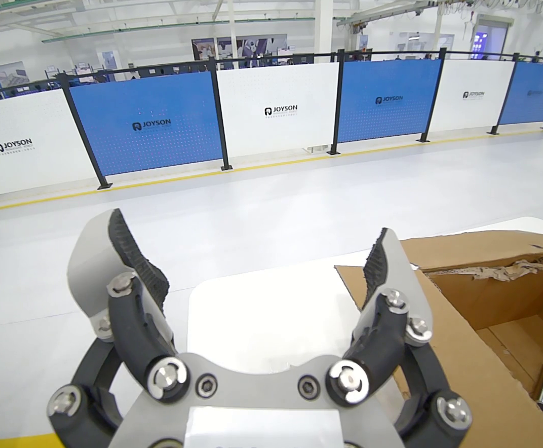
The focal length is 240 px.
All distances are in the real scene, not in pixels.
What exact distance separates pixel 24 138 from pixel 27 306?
1.945 metres

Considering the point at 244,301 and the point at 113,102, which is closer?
the point at 244,301

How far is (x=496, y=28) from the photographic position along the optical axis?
303.27 inches

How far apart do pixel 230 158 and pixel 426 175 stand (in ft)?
6.826

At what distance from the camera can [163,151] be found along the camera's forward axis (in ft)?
8.419

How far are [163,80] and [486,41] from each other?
11.366 meters

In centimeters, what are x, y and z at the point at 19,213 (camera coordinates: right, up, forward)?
(-247.4, 9.9, 209.9)

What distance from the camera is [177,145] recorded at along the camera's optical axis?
257.7 centimetres

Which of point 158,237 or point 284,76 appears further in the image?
point 284,76

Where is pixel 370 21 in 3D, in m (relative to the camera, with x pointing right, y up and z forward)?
(3.407, 6.951, 8.037)

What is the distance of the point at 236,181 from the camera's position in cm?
248.3

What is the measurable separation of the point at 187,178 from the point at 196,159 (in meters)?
0.272

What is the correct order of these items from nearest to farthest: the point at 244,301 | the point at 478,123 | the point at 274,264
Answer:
the point at 244,301
the point at 274,264
the point at 478,123

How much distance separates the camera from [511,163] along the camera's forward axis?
105.40 inches

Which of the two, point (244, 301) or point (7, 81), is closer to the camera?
point (244, 301)

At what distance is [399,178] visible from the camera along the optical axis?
2418 millimetres

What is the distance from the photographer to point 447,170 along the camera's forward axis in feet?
8.376

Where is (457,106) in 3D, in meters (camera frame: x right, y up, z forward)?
(2.490, 1.569, 3.231)

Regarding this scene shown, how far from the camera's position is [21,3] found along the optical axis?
16.704 ft

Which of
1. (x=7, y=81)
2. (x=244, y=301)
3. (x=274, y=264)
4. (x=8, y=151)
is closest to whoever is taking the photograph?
(x=244, y=301)

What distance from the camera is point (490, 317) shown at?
1.313 feet

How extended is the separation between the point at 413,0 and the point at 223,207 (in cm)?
1013.3

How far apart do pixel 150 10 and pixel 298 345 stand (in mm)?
10196
